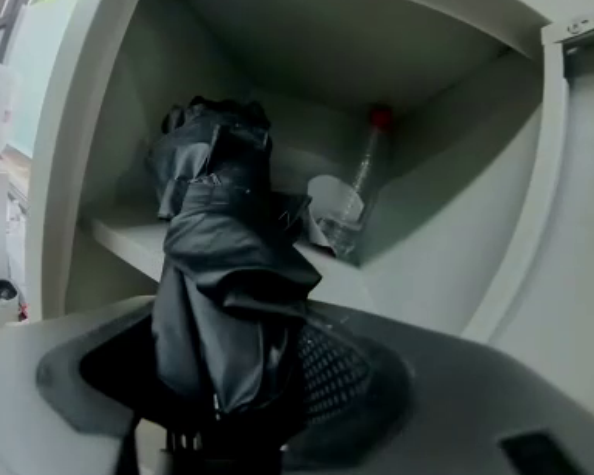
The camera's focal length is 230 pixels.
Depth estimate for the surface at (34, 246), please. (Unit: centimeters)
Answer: 11 cm
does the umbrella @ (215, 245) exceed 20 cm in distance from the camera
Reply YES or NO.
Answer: NO
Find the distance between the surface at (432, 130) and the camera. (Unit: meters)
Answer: 0.23 m
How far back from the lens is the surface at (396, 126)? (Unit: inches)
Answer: 13 in
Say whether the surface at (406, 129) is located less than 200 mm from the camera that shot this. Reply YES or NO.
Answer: NO
